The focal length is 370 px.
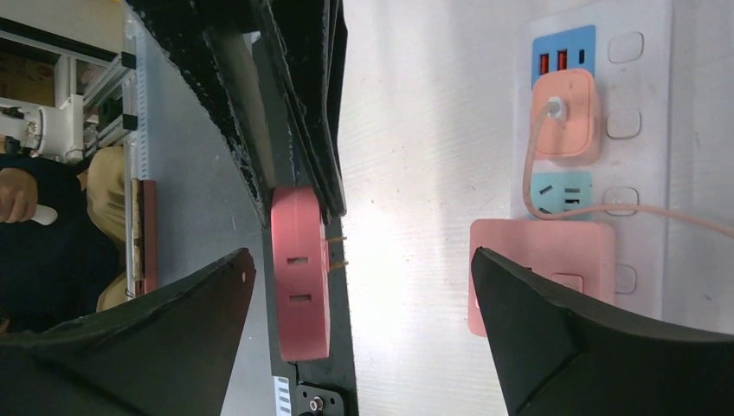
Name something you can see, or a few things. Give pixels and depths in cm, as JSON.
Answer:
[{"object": "small peach adapter", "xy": [563, 113], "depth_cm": 16.6}, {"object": "white power strip", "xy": [640, 156], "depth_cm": 19.1}, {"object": "plug", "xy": [299, 277], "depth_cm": 12.3}, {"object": "pink cube socket", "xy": [541, 251], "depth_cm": 16.7}]

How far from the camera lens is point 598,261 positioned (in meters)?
0.154

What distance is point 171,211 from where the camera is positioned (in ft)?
1.941

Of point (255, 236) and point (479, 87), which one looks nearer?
point (479, 87)

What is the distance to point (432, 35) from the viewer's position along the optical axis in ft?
0.994

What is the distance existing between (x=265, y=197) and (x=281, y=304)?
3.7 cm

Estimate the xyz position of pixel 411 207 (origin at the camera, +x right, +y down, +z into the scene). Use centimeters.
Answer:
(3.7, -0.3, 31.2)

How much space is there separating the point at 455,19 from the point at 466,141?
0.098m

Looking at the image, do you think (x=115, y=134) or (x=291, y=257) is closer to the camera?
(x=291, y=257)

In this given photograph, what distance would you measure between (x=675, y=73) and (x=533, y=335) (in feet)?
0.657

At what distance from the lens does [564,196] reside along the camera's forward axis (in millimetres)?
213

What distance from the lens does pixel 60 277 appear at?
34.35 inches

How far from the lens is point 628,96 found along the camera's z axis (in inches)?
7.64

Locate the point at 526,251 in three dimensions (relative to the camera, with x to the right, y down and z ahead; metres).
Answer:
(0.073, 0.018, 0.170)

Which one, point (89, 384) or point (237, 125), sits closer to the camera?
point (89, 384)

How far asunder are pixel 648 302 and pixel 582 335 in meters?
0.153

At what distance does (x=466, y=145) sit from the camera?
0.927ft

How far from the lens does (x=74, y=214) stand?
0.882 m
